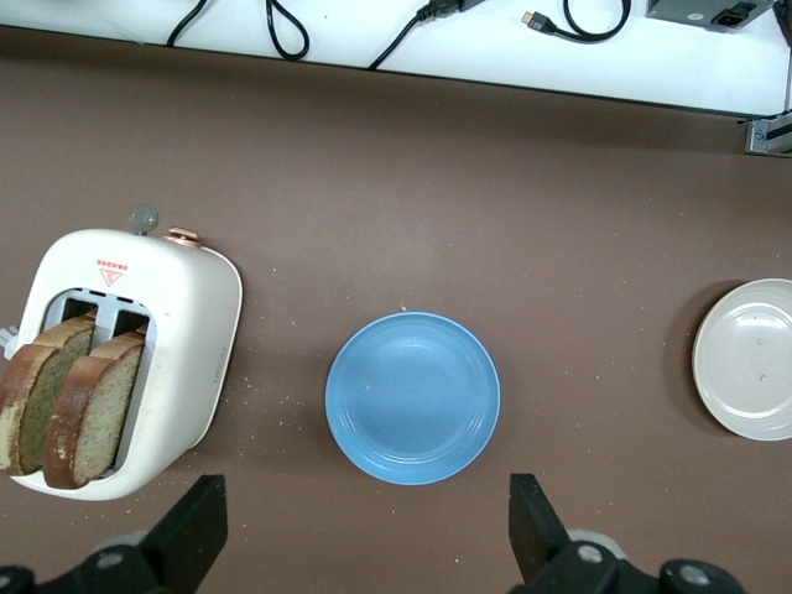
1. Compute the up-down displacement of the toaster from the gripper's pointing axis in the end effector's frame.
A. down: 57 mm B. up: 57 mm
B
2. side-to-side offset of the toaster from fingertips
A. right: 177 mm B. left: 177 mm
B
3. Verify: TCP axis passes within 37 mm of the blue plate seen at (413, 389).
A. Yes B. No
B
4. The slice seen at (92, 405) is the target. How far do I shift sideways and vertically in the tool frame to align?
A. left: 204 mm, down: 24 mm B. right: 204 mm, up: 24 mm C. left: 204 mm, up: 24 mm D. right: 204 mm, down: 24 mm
A
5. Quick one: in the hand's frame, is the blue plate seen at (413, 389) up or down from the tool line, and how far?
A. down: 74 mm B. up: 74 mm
A
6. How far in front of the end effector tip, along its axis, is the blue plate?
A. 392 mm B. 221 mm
A
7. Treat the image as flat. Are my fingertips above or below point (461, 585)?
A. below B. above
B
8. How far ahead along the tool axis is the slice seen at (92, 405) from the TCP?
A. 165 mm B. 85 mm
A
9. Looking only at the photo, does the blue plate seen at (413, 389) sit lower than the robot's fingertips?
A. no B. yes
A
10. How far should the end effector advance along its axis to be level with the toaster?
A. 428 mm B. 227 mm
B
